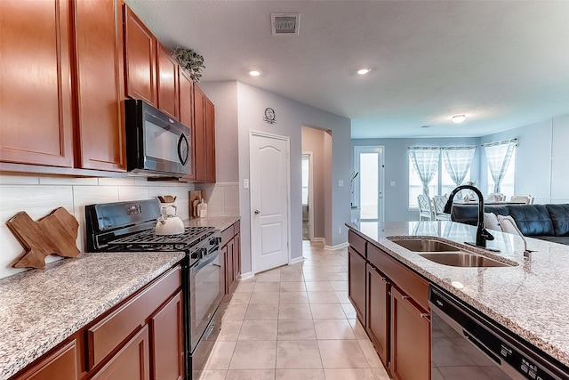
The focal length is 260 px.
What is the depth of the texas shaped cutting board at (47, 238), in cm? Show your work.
Edge pixels: (6, 225), (79, 225)
Real size ≈ 34.4 cm
Size in pixels = 79 − 6 = 73 px
Depth = focal length × real size / size in pixels = 260 × 34.4 / 73 = 122.5 cm
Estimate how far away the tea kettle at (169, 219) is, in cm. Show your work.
Edge pixels: (169, 204), (169, 235)
Real size ≈ 22.8 cm
Size in pixels = 235 − 204 = 31 px
Depth = focal length × real size / size in pixels = 260 × 22.8 / 31 = 191.2 cm
